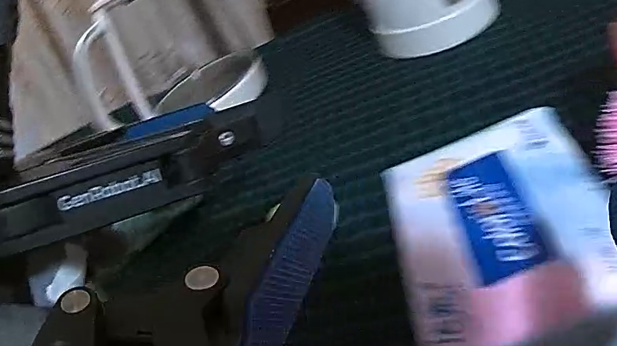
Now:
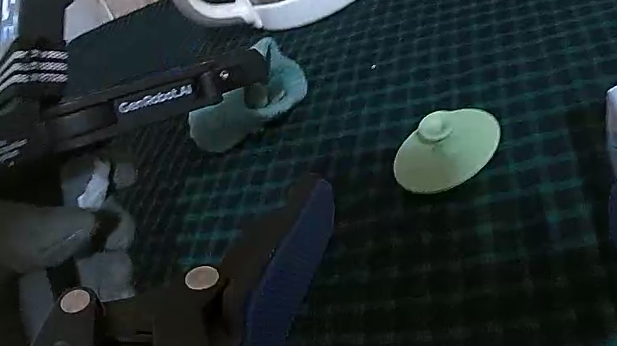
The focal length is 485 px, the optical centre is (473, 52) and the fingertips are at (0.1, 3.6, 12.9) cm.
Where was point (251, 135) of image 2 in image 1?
[159, 237]
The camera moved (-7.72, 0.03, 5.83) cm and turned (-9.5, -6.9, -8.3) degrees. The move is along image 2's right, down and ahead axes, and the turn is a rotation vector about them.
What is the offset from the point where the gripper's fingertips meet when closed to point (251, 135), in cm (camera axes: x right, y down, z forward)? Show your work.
Match in image 1: (159, 237)
Lens distortion: too large to triangulate
Estimated depth ≈ 30.6 cm
Right of the camera ≈ -15.3 cm
Down from the camera ≈ 5.7 cm
From the fingertips = (right, down, depth) − fingertips = (-15.3, 5.7, 30.6) − (0.1, 3.6, 12.9) = (-15.4, 2.1, 17.7) cm
Between the fingers? no
